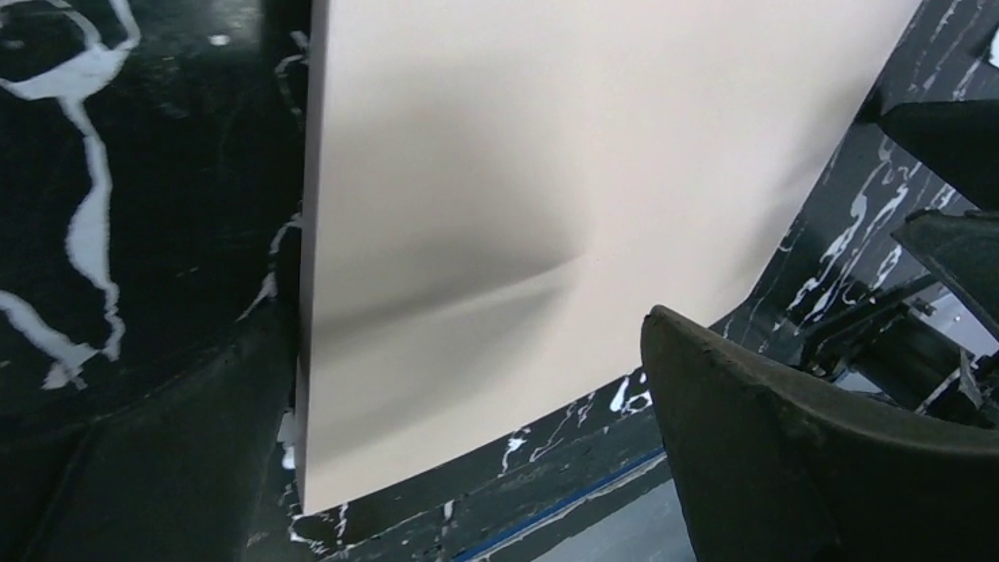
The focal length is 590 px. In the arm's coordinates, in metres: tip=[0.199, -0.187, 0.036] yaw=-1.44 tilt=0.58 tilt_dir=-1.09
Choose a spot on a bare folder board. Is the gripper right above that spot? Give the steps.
Bare folder board: at (594, 72)
Spot straight below the gripper: (429, 267)
Error right in the image: about 0.050 m
Error up in the image: about 0.047 m
Image right, in the arm's axes = (cos(yaw), sin(yaw)) = (cos(-1.44), sin(-1.44)) = (0.130, -0.991)
Image up, in the arm's axes = (-sin(yaw), cos(yaw)) = (0.991, 0.130)
Move = error right * image right + error up * image up = 0.050 * (0.130, -0.991) + 0.047 * (0.991, 0.130) = (0.053, -0.043) m
Goal = tip + move = (0.199, -0.187) + (0.053, -0.043) = (0.252, -0.230) m
Length of the move = sqrt(0.053^2 + (-0.043)^2) = 0.068 m
Lined up (within 0.02 m)? 0.068 >= 0.02, so no
